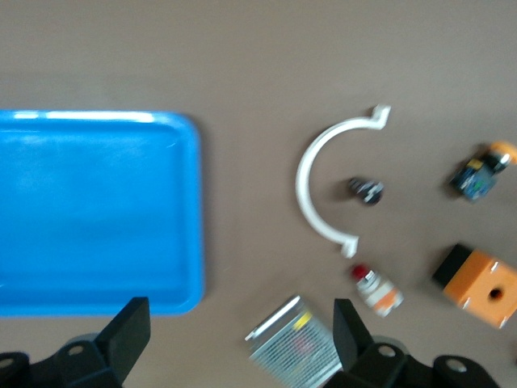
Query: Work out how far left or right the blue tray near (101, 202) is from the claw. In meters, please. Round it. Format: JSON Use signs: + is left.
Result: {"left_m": 0.20}
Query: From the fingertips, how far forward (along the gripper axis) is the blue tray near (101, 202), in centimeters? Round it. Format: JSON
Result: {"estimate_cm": 25}
